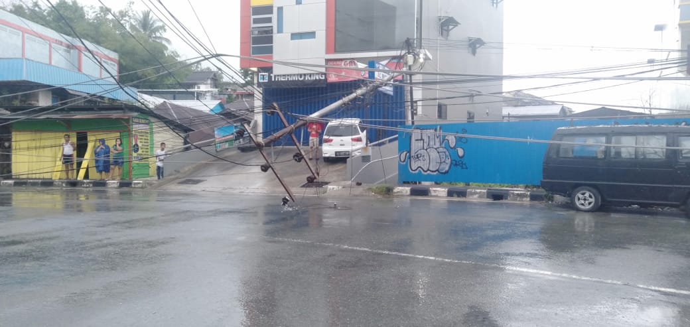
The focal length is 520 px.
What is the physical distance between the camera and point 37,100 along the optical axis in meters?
27.3

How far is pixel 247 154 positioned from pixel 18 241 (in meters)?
17.6

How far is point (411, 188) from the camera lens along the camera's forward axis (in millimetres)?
16578

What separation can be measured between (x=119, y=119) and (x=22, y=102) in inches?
360

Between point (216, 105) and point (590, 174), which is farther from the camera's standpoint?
point (216, 105)

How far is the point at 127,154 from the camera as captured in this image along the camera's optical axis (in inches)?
885

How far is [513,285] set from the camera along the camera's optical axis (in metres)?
5.98

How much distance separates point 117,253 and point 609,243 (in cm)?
765

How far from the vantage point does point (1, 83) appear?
86.4ft

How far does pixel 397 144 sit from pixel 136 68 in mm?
32197

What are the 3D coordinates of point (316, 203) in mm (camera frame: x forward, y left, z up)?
(14547, 803, -1108)

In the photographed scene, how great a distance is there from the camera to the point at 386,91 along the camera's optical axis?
24938 mm

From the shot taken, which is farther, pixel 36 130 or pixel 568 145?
pixel 36 130

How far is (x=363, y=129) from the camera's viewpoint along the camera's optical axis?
21688 millimetres

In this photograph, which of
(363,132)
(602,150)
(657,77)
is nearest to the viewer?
(657,77)

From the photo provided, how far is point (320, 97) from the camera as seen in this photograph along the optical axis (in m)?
26.9

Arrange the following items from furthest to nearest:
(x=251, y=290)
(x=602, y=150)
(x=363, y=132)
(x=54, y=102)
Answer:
1. (x=54, y=102)
2. (x=363, y=132)
3. (x=602, y=150)
4. (x=251, y=290)

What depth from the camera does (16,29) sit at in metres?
31.7

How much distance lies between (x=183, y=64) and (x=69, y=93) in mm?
18233

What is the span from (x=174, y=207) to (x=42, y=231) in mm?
4124

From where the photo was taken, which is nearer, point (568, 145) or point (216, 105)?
point (568, 145)

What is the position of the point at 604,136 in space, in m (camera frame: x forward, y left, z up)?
(12.11, -6.00, 0.63)

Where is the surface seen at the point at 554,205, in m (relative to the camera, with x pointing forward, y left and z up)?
(13.62, -5.47, -1.11)
